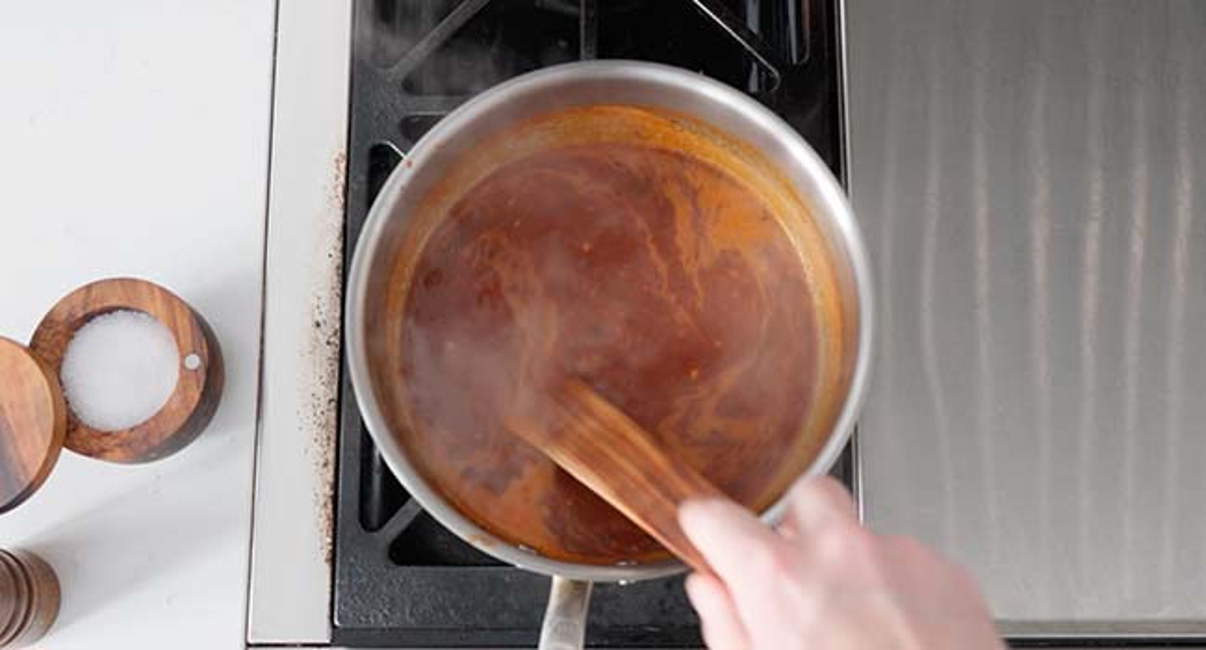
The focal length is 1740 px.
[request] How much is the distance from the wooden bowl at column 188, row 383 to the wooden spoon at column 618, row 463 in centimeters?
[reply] 26.8
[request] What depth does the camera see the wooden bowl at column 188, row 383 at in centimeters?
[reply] 95.3
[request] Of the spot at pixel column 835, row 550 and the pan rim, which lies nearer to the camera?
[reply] spot at pixel column 835, row 550
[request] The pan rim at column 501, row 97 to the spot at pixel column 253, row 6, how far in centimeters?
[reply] 24.9
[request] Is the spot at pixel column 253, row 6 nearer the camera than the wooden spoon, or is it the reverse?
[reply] wooden spoon
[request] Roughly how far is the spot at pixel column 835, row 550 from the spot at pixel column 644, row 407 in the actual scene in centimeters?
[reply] 19.0
